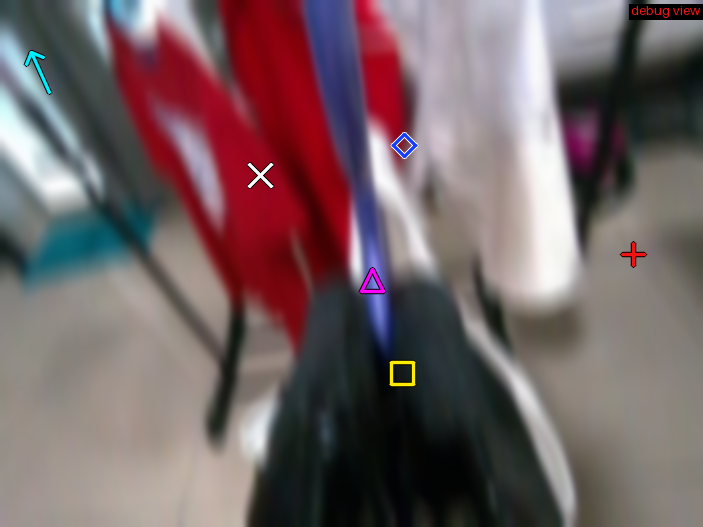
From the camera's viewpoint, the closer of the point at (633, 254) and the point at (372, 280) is the point at (372, 280).
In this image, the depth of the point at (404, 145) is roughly 60.4 centimetres.
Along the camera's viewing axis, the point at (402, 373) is 6.5 centimetres out.
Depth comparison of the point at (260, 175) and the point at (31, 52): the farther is the point at (31, 52).
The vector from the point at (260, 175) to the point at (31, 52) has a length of 114.8 centimetres.
